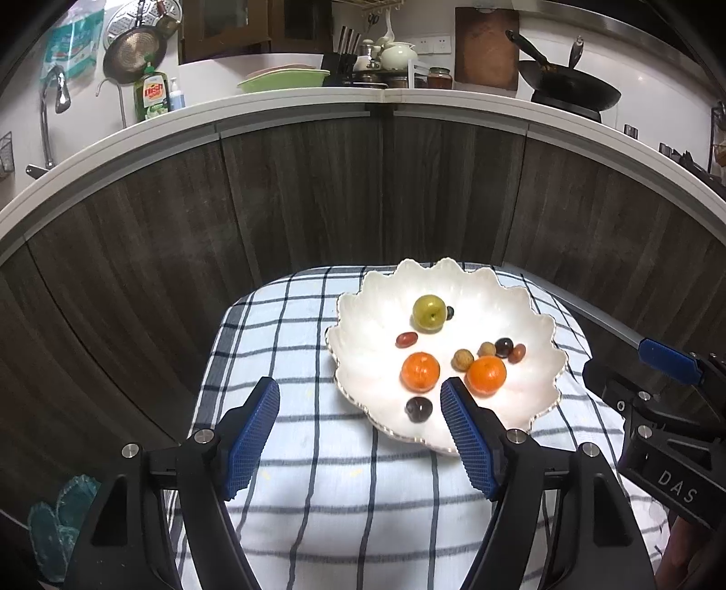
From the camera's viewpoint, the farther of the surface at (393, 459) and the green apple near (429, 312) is the green apple near (429, 312).
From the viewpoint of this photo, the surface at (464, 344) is 36.0 centimeters away.
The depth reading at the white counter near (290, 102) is 42.2 centimeters.
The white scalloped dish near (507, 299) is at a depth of 35.9 centimeters.
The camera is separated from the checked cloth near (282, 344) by 37.4 centimeters.
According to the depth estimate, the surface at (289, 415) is 29.4 centimeters from the camera.
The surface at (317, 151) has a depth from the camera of 55.1 centimeters.
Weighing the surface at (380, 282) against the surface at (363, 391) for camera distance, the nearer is the surface at (363, 391).
